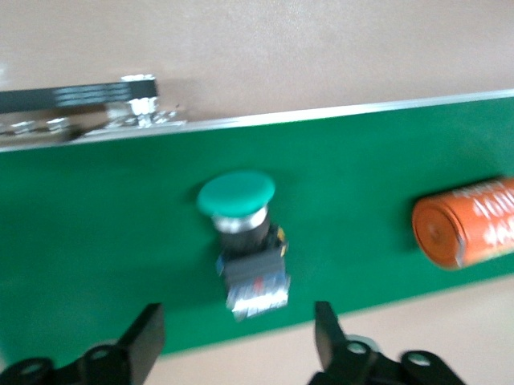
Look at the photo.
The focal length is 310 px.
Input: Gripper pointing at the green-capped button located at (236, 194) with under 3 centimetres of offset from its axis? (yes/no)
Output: No.
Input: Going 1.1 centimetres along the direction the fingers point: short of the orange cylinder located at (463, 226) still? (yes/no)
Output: Yes.
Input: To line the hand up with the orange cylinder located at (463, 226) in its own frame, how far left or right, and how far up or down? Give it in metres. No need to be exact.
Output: It's 0.13 metres right and 0.04 metres up in the gripper's frame.
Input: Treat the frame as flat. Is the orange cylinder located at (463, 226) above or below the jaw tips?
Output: The orange cylinder located at (463, 226) appears above the jaw tips in the frame.
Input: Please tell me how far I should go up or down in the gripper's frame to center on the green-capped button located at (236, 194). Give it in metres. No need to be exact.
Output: Go 0.06 metres up.
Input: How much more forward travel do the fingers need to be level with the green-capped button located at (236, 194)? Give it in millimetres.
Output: 12 millimetres in the pointing direction.
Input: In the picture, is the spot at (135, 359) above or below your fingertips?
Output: The spot at (135, 359) appears below the fingertips in the picture.
